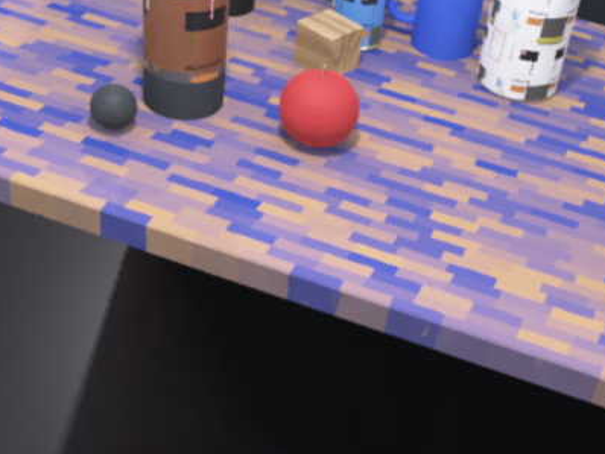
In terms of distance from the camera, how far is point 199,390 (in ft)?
5.441

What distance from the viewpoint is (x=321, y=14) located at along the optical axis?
1113mm

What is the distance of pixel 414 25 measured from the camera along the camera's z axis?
3.846ft

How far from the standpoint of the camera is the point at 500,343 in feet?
2.678

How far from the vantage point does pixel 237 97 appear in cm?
105.9

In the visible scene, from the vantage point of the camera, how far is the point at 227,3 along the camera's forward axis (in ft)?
3.199

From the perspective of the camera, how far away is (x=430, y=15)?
3.740 ft

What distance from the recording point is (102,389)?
1.644 metres
